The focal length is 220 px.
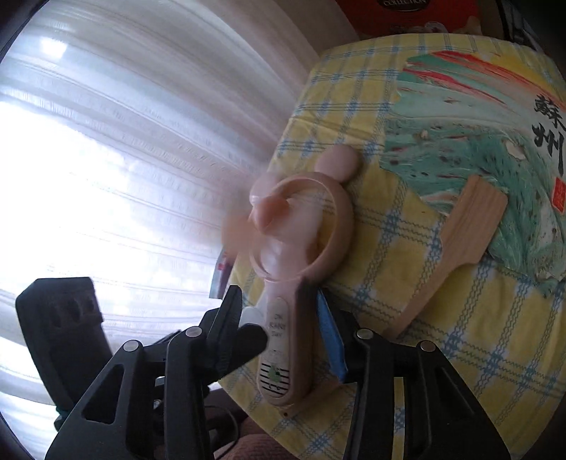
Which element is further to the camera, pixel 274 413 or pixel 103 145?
pixel 103 145

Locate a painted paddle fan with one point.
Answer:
[478,134]

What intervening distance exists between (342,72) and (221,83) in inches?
6.06

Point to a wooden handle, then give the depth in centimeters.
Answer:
(449, 247), 7.9 centimeters

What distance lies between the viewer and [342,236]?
0.382 ft

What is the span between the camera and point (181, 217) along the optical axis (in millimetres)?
347

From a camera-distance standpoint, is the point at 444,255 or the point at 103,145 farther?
the point at 103,145

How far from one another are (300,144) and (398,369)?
0.579 feet

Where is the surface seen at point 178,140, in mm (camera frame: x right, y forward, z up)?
(-140, 264, 133)

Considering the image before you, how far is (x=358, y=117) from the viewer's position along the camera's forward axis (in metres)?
0.144

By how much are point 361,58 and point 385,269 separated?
210mm

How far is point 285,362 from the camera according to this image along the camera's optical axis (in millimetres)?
109

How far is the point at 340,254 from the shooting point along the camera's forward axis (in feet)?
0.384

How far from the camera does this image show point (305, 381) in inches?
4.16

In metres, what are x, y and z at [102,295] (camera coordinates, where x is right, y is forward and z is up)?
(-0.285, 0.259, -0.098)

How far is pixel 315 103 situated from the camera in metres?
0.181

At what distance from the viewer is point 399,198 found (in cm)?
11.0

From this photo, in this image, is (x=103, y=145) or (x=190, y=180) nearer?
(x=103, y=145)

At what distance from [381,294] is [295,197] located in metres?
0.081
